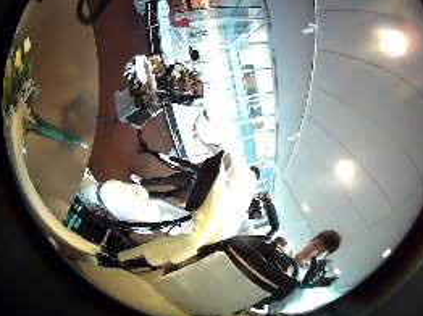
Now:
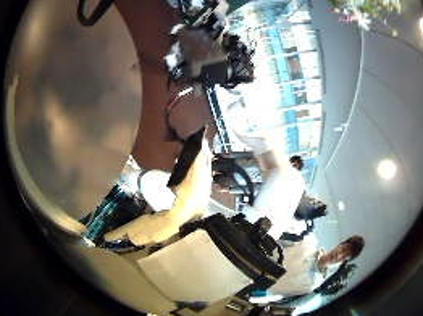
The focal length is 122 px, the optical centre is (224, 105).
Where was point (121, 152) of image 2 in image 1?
[82, 165]
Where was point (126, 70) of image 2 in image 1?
[86, 77]
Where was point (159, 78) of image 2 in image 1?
[115, 86]
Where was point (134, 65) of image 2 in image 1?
[94, 72]
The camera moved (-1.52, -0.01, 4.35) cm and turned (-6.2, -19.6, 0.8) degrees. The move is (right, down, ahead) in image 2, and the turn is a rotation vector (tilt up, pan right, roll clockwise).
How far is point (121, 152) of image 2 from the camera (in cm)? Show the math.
In image 1: (82, 165)
Lens distortion: too large to triangulate
Depth by eye ≈ 36.2 cm
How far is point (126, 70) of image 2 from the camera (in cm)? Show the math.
In image 1: (86, 77)
Lens distortion: too large to triangulate
Depth by eye ≈ 44.0 cm
